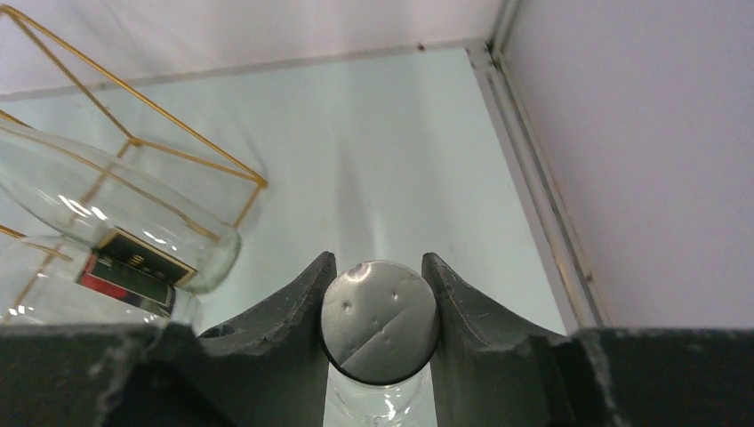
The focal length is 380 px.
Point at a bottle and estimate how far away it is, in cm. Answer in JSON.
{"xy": [76, 187], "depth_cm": 32.1}
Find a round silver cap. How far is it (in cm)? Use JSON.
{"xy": [381, 315], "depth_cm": 10.1}
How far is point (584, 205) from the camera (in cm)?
49.8
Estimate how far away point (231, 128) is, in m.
0.537
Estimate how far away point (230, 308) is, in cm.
43.3
